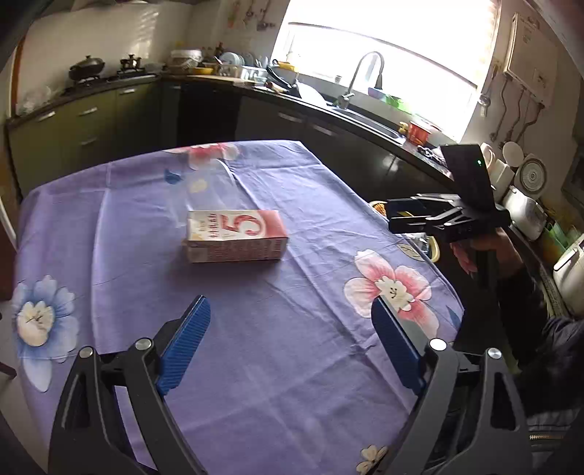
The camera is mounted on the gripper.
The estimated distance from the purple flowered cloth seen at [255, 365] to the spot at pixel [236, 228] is 0.146m.
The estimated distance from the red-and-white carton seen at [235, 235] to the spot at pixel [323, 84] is 1.452m.
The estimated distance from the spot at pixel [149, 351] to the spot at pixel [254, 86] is 1.274m.
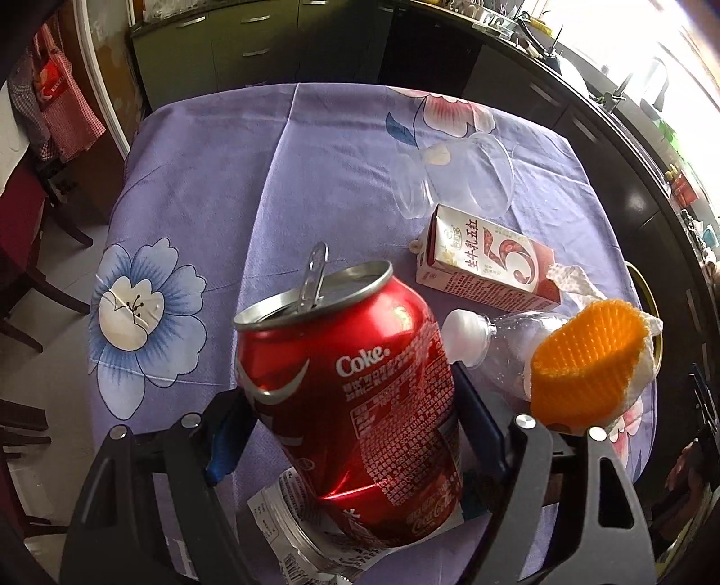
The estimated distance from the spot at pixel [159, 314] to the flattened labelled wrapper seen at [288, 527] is 0.160m.
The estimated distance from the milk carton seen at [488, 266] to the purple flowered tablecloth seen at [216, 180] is 0.235m.
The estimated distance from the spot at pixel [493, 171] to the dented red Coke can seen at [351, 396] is 0.307m.
